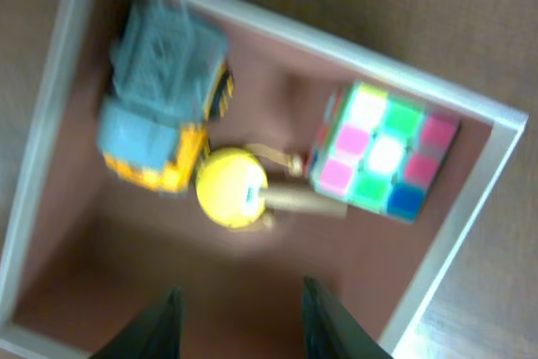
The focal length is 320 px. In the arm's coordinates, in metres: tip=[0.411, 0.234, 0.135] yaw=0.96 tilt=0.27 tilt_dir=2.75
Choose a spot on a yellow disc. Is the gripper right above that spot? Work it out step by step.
Yellow disc: pixel (230, 176)
Spot straight below the gripper: (245, 198)
Gap right in the image: about -0.010 m
Gap up in the image: about 0.015 m
Image right, in the arm's axes = (cos(yaw), sin(yaw)) = (cos(0.96), sin(0.96)) = (0.574, 0.819)
Image up, in the arm's axes = (-sin(yaw), cos(yaw)) = (-0.819, 0.574)
Move = gap right * image right + gap up * image up = -0.010 * (0.574, 0.819) + 0.015 * (-0.819, 0.574) = (-0.018, 0.000) m
New position = tip + move = (0.411, 0.234) + (-0.018, 0.000) = (0.393, 0.234) m
Distance to move = sqrt((-0.018)^2 + 0.000^2) = 0.018 m
Lined up (within 0.02 m)? 0.018 < 0.02, so yes
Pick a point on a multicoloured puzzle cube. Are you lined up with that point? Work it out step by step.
Multicoloured puzzle cube: pixel (386, 139)
Spot straight below the gripper: (245, 198)
Gap right in the image: about 0.074 m
Gap up in the image: about 0.043 m
Image right, in the arm's axes = (cos(yaw), sin(yaw)) = (cos(0.96), sin(0.96)) = (0.574, 0.819)
Image up, in the arm's axes = (-sin(yaw), cos(yaw)) = (-0.819, 0.574)
Move = gap right * image right + gap up * image up = 0.074 * (0.574, 0.819) + 0.043 * (-0.819, 0.574) = (0.007, 0.085) m
New position = tip + move = (0.411, 0.234) + (0.007, 0.085) = (0.418, 0.319) m
Distance to move = sqrt(0.007^2 + 0.085^2) = 0.085 m
Lined up (within 0.02 m)? 0.085 >= 0.02, so no
